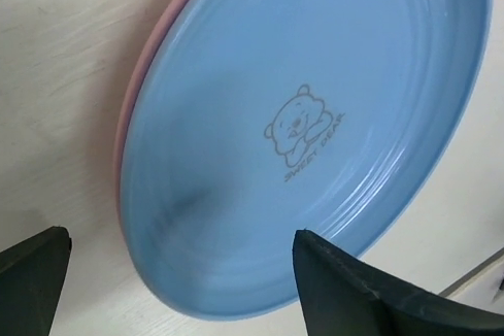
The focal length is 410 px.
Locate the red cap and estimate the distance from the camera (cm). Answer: I can't see the red cap here.
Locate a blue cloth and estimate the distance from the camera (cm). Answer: I can't tell, because I don't see any blue cloth.
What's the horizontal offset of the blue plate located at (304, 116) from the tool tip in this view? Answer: Close to 5.8 cm right.
